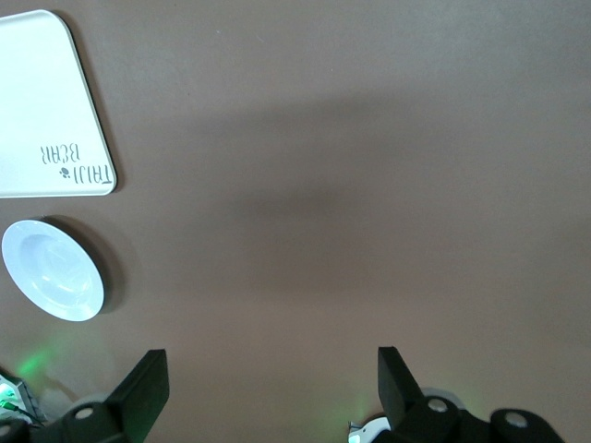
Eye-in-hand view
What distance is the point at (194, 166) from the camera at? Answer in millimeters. I'd estimate 530 mm.
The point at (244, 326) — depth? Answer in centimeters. I'd estimate 63.8 cm.
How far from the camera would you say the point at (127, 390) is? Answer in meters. 0.115 m or so.
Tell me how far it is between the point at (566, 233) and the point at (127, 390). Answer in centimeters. Estimated: 50.1 cm.
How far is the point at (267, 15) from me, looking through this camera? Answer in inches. 16.5 in from the camera.
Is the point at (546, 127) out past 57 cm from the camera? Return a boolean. false
